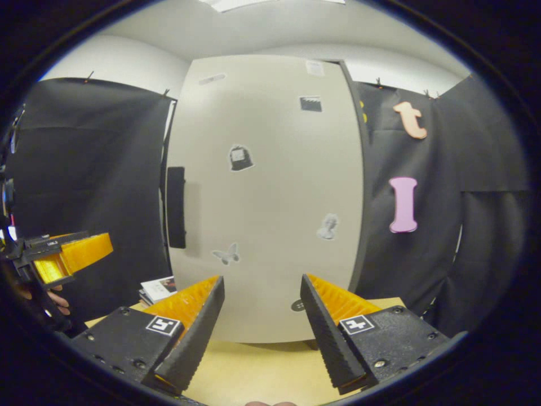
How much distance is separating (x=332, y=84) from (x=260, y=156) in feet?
0.68

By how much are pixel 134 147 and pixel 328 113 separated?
3.179 feet

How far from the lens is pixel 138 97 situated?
68.0cm

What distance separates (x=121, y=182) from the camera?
69.3cm

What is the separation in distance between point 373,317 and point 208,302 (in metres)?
0.10

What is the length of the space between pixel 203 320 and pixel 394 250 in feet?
2.47

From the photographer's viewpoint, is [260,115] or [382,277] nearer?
[260,115]

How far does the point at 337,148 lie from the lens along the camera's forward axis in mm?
250

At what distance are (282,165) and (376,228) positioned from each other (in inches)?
22.33

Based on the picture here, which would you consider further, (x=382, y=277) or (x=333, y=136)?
(x=382, y=277)

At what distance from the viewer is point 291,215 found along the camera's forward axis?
0.26 m

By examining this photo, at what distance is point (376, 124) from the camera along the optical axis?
0.62 metres

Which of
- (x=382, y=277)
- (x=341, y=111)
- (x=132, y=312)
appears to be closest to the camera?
(x=132, y=312)

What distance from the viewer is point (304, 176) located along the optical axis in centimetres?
25.7

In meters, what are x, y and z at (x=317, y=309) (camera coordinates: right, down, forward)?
(0.031, 0.075, 0.093)

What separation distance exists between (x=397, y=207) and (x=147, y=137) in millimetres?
1271

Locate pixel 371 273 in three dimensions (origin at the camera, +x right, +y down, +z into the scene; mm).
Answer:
(425, 324, 613)

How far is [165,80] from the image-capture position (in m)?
1.07

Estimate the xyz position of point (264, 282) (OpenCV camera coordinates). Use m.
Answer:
(-0.009, 0.147, 0.272)

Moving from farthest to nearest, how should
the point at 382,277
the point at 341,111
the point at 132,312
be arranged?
the point at 382,277 → the point at 341,111 → the point at 132,312

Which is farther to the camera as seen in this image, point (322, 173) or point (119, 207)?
point (119, 207)

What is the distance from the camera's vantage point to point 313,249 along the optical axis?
261 mm

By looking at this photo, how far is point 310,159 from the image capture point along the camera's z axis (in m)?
0.26
